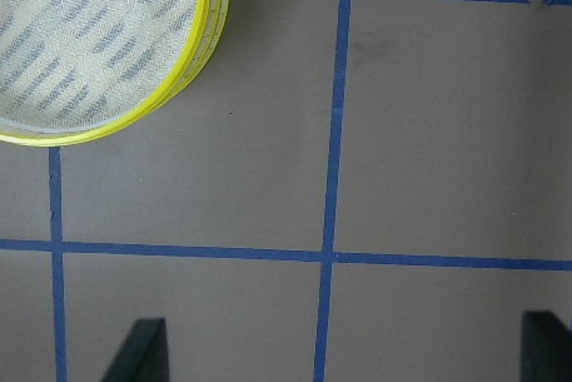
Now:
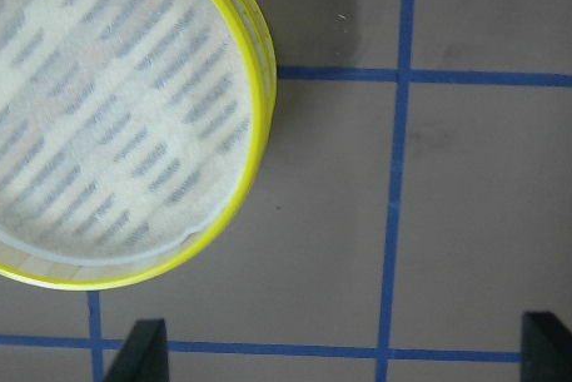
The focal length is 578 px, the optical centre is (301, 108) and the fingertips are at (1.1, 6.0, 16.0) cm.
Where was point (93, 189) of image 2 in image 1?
[56, 64]
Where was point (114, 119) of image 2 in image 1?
out of view
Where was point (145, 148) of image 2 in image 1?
[105, 26]
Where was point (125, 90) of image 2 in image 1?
out of view
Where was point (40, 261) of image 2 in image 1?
[4, 126]
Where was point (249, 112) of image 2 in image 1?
out of view
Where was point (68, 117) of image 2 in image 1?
out of view
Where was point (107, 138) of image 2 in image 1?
[70, 16]
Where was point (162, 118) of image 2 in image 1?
out of view
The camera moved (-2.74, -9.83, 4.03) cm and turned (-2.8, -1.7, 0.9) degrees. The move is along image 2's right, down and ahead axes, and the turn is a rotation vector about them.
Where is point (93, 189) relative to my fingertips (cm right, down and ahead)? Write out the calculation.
In image 1: (56, 64)
Lens distortion: small
Corrected for the turn = (56, 64) rotated by (2.8, 1.7, -0.9) degrees = (74, 40)
Shift in y = 40 - 189 = -149 px
Pixels from centre = 40 - 108 = -68 px
Depth = (focal length * move down - pixels from centre * move ahead) / shift = (578 * (-9.83) - (-68) * 4.03) / (-149) = (-5681.74 - (-274.04)) / (-149) = -5407.7 / (-149) = 36.3 cm
Right of the camera = (x - centre x) * depth / focal length = (93 - 301) * 36.3 / 578 = -13.1 cm
Down from the camera = (y - centre y) * depth / focal length = (189 - 108) * 36.3 / 578 = 5.1 cm
From the fingertips = (right, down, depth) - fingertips = (-13.1, 5.1, 36.3) - (1.1, 6.0, 16.0) = (-14.2, -0.9, 20.3) cm
Is that point where the fingertips would close? no
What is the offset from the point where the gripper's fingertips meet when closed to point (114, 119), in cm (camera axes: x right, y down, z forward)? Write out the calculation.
In image 1: out of view, so can't triangulate
Depth by eye ≈ 35.6 cm
Right of the camera = (x - centre x) * depth / focal length = (114 - 301) * 35.6 / 578 = -11.5 cm
Down from the camera = (y - centre y) * depth / focal length = (119 - 108) * 35.6 / 578 = 0.7 cm
From the fingertips = (right, down, depth) - fingertips = (-11.5, 0.7, 35.6) - (1.1, 6.0, 16.0) = (-12.6, -5.3, 19.6) cm
Is that point where the fingertips would close? no
